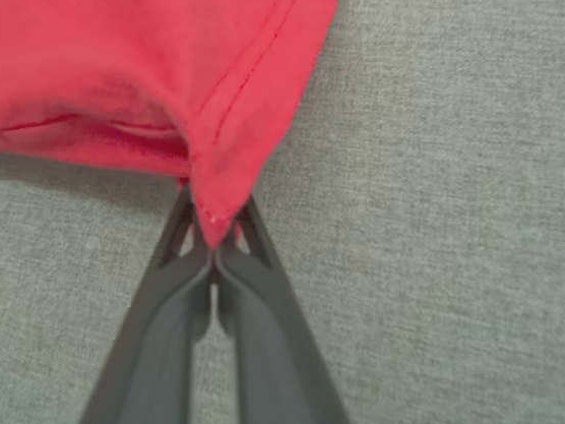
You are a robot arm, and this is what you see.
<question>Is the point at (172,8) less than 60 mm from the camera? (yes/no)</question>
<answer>No.</answer>
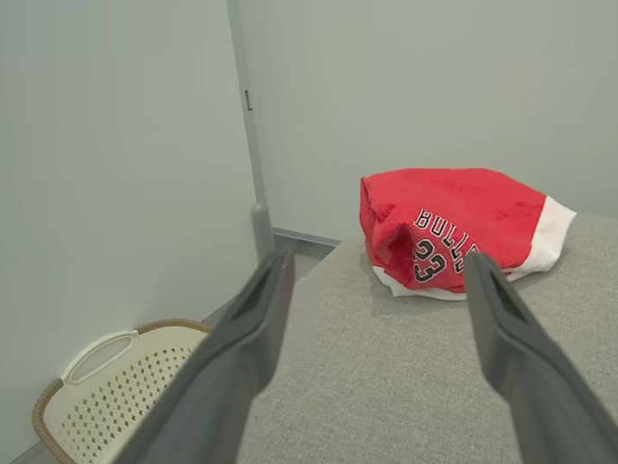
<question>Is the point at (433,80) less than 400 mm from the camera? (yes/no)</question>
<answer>No.</answer>
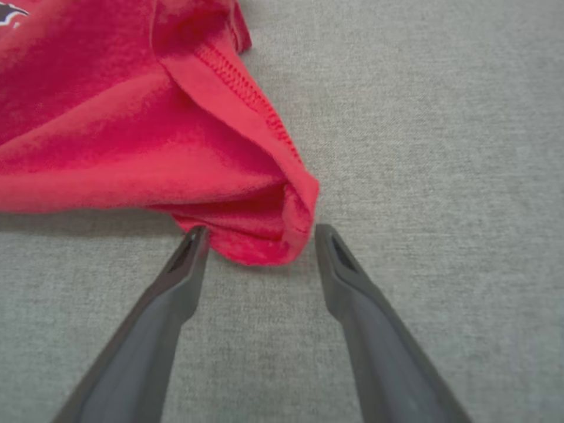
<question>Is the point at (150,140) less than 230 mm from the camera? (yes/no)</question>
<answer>Yes.</answer>
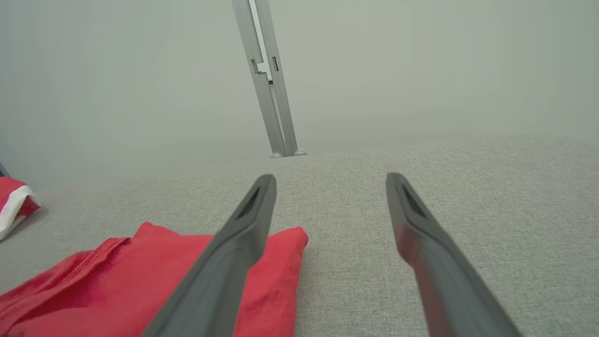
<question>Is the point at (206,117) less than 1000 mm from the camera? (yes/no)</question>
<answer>Yes.</answer>
